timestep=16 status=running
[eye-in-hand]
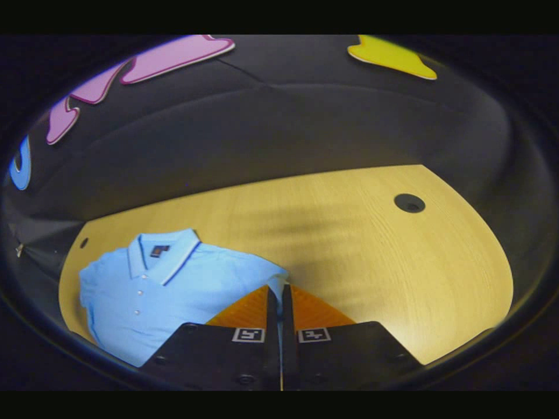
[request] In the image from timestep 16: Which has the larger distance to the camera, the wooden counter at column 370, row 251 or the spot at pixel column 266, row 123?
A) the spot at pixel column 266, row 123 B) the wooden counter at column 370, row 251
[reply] A) the spot at pixel column 266, row 123
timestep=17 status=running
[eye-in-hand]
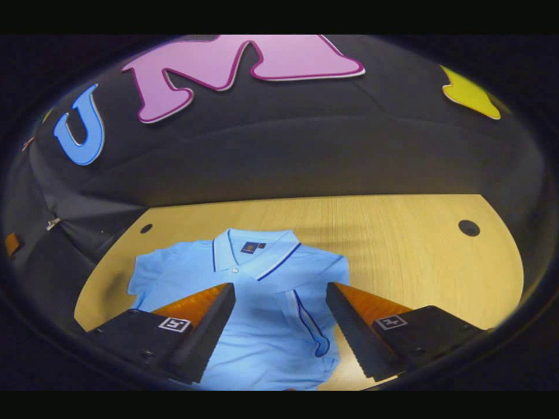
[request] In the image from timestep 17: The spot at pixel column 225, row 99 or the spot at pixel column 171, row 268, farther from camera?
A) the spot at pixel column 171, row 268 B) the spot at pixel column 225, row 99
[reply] A) the spot at pixel column 171, row 268
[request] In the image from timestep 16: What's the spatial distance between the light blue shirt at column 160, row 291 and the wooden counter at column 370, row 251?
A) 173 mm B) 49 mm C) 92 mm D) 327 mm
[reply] D) 327 mm
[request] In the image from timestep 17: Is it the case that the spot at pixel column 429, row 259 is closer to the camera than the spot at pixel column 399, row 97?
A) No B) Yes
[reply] A) No
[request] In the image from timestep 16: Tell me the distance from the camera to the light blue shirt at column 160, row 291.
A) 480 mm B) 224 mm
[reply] B) 224 mm
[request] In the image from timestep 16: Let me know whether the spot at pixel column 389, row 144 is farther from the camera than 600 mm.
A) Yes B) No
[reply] B) No
